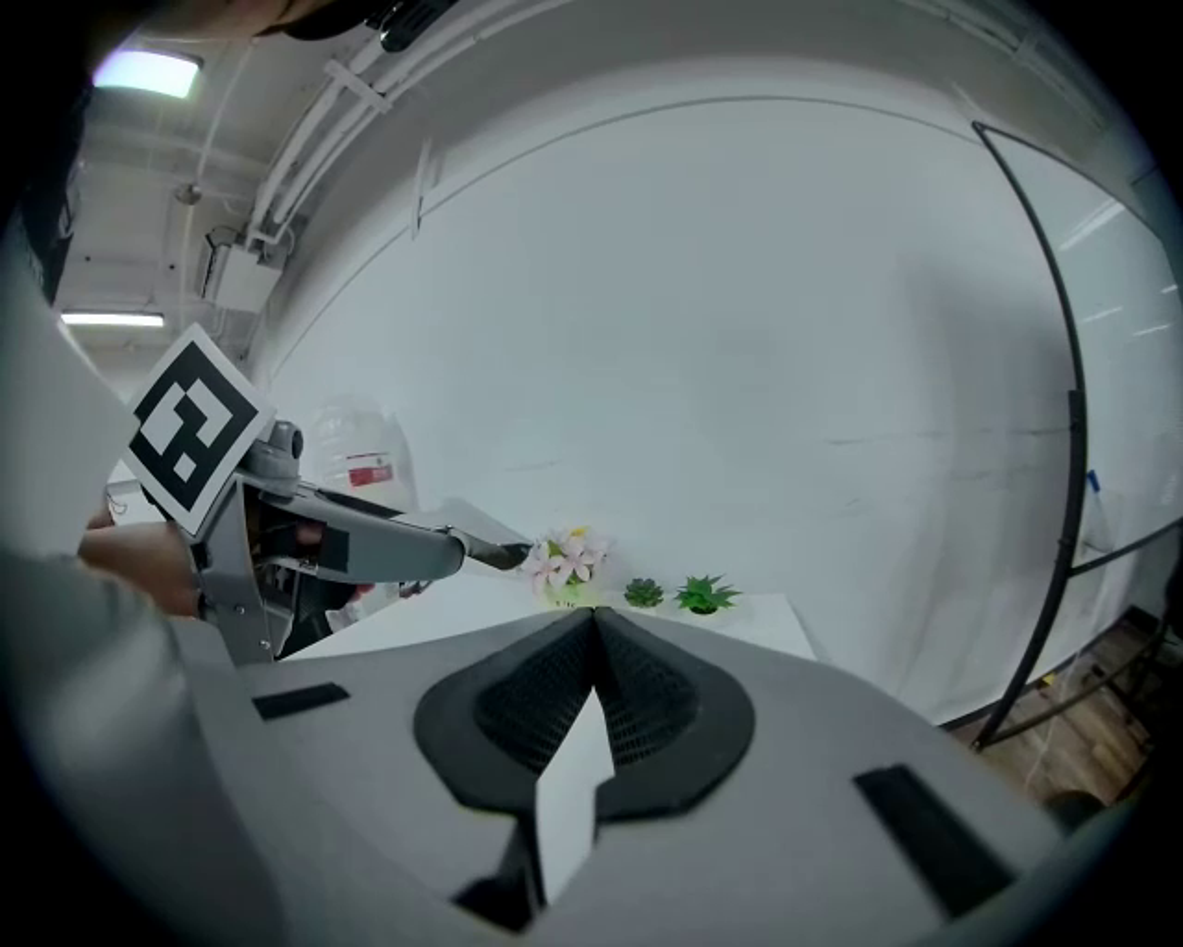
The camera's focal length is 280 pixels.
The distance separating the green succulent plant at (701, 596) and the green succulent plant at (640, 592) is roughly 11 cm.
